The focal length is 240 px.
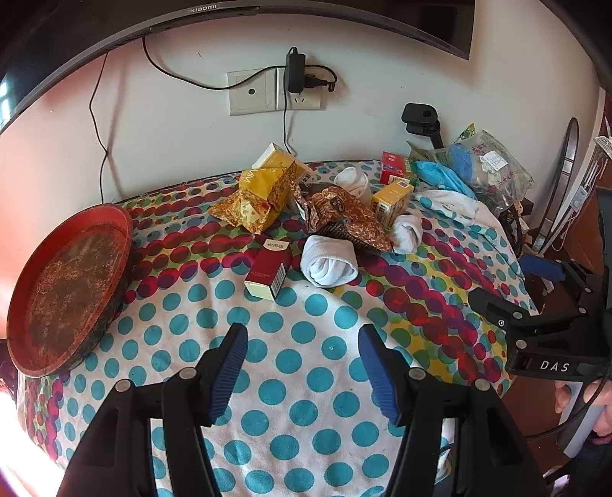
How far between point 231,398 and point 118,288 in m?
0.19

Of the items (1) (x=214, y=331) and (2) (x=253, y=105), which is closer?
(1) (x=214, y=331)

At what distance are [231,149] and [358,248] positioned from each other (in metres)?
0.30

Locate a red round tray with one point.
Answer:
(69, 283)

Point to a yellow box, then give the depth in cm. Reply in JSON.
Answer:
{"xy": [391, 201], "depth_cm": 29.1}

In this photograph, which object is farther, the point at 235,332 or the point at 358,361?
the point at 358,361

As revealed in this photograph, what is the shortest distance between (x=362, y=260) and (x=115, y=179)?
0.49 metres

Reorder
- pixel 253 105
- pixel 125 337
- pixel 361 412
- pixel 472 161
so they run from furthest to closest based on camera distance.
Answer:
pixel 472 161 > pixel 253 105 > pixel 125 337 > pixel 361 412

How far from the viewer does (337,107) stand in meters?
0.39

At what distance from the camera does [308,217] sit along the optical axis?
26.2 centimetres

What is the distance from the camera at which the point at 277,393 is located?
0.610ft

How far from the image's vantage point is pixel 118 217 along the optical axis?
30.1cm

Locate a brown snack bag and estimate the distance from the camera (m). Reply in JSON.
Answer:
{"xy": [344, 218], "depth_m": 0.256}

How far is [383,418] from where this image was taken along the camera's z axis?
0.559 ft

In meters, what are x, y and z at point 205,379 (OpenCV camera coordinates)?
(-0.035, 0.041, 0.072)

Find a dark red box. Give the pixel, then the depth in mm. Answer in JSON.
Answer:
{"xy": [267, 267], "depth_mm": 239}

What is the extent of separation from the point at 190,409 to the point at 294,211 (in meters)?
0.32

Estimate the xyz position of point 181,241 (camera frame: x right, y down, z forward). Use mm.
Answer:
(-171, -33, 301)

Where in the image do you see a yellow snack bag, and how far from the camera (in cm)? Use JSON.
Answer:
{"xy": [256, 199], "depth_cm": 29.0}

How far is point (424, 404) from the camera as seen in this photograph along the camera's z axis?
5.8 centimetres

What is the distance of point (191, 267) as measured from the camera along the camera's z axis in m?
0.27

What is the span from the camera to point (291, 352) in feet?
0.70
